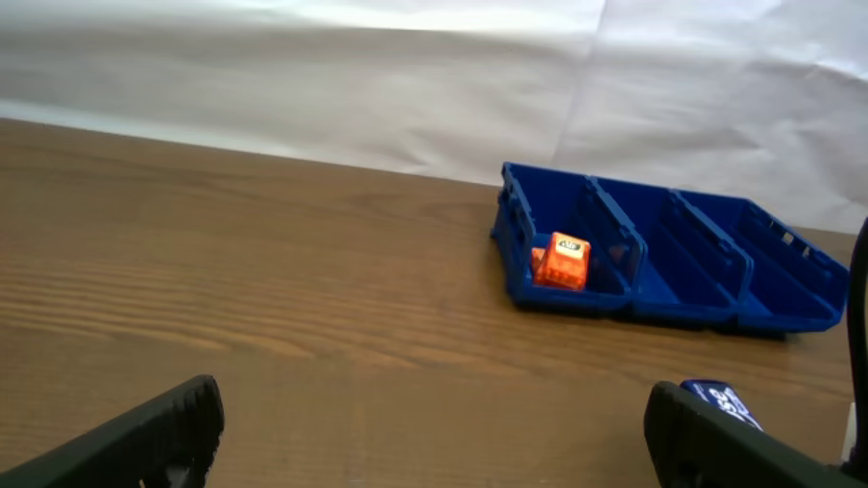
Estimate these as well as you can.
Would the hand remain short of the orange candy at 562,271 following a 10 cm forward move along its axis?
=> yes
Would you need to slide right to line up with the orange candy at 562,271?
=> yes
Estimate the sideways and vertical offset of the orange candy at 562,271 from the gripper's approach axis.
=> right: 10.3 cm, down: 11.9 cm
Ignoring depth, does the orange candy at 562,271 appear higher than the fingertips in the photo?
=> yes
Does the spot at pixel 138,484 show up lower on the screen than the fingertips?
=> yes
